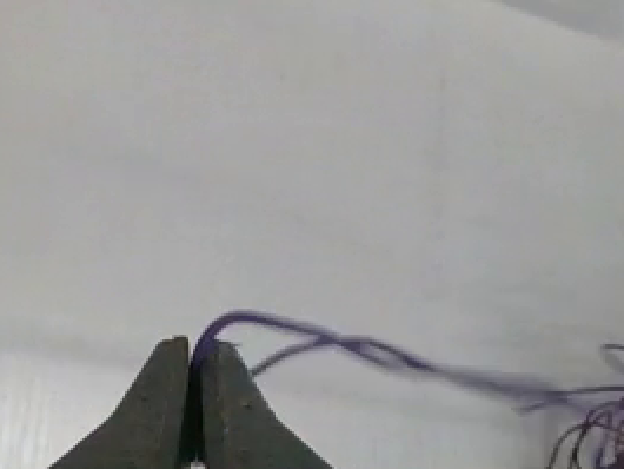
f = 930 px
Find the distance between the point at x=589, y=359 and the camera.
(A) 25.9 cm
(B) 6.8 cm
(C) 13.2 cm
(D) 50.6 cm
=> (D) 50.6 cm
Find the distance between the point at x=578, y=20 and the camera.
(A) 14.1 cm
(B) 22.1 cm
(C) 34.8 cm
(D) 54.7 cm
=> (D) 54.7 cm
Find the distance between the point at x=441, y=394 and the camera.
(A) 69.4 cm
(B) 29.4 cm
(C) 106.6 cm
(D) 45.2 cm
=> (D) 45.2 cm
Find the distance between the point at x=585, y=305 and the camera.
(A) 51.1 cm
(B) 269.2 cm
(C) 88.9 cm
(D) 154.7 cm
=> (A) 51.1 cm
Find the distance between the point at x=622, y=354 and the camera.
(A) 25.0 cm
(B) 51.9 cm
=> (B) 51.9 cm
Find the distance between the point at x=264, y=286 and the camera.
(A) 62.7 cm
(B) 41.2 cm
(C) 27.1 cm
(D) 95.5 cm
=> (B) 41.2 cm
